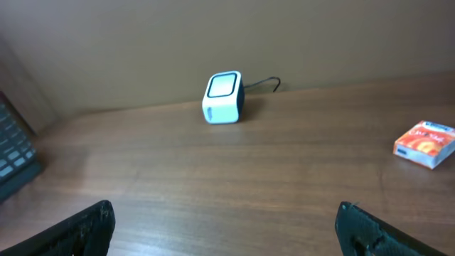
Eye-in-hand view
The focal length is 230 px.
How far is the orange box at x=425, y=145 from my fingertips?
35.9 cm from the fingertips.
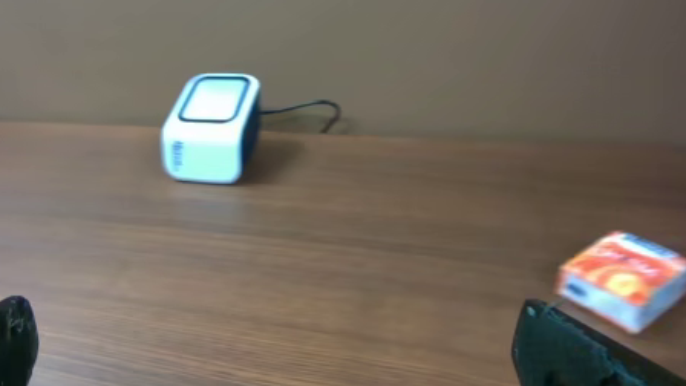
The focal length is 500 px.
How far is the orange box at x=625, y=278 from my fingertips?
33.3 cm from the fingertips.
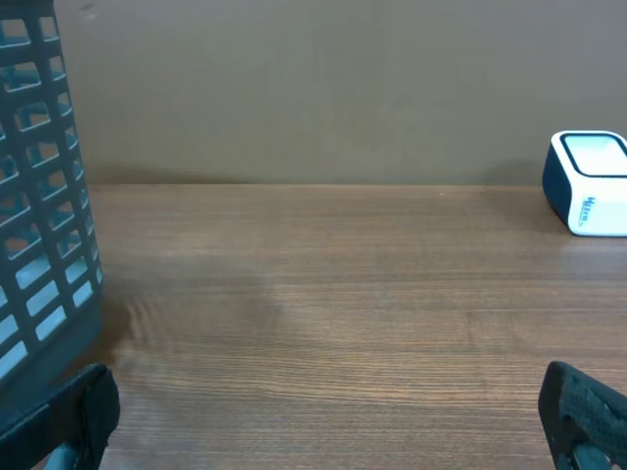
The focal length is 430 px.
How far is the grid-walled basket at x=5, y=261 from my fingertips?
24.5 cm from the fingertips.
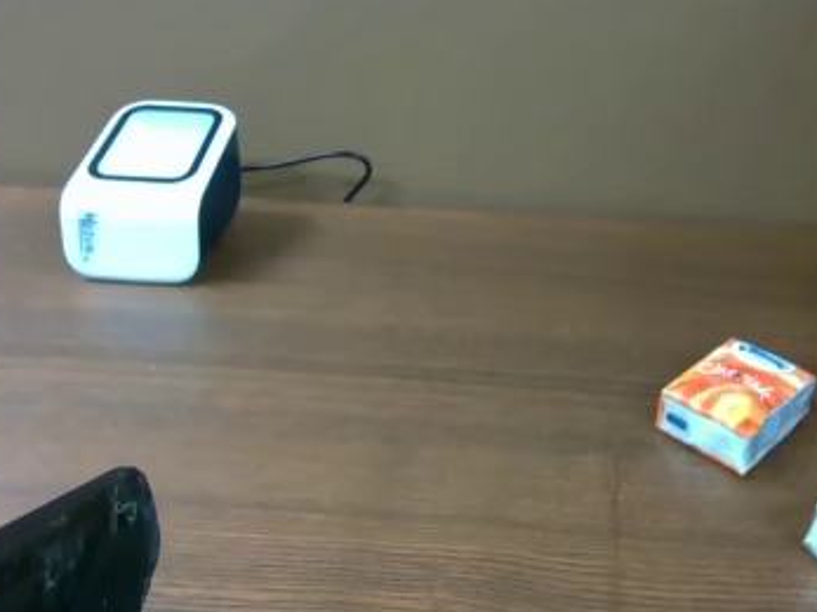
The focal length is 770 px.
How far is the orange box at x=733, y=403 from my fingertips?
30.3 cm from the fingertips.
